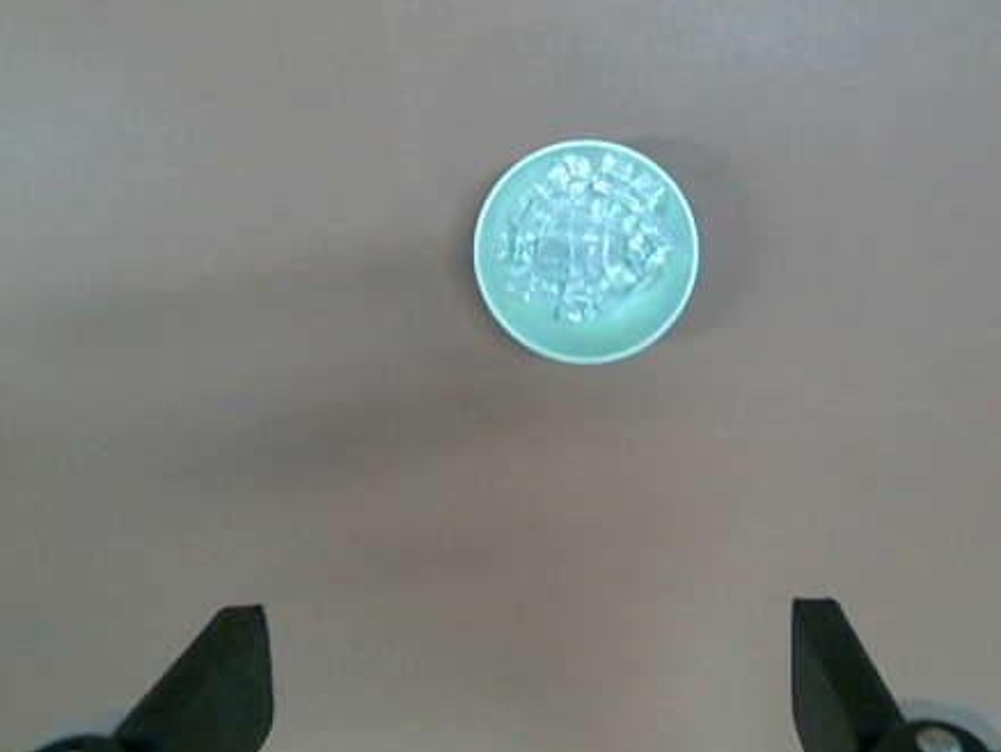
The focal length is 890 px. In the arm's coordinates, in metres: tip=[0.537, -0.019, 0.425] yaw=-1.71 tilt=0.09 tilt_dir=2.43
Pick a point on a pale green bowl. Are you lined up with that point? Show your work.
Pale green bowl: at (633, 326)
Where the gripper would land: (595, 266)
Gap right in the picture ≈ 0.023 m
Gap up in the picture ≈ -0.036 m
Picture right, in the arm's axes = (cos(yaw), sin(yaw)) = (cos(-1.71), sin(-1.71)) = (-0.139, -0.990)
Picture up, in the arm's axes = (-sin(yaw), cos(yaw)) = (0.990, -0.139)
Move = gap right × picture right + gap up × picture up = 0.023 × (-0.139, -0.990) + (-0.036) × (0.990, -0.139) = (-0.039, -0.018) m
Goal = tip + move = (0.537, -0.019) + (-0.039, -0.018) = (0.498, -0.037) m
Length of the move = √((-0.039)² + (-0.018)²) = 0.043 m
Lined up (within 0.02 m)? 0.043 ≥ 0.02, so no
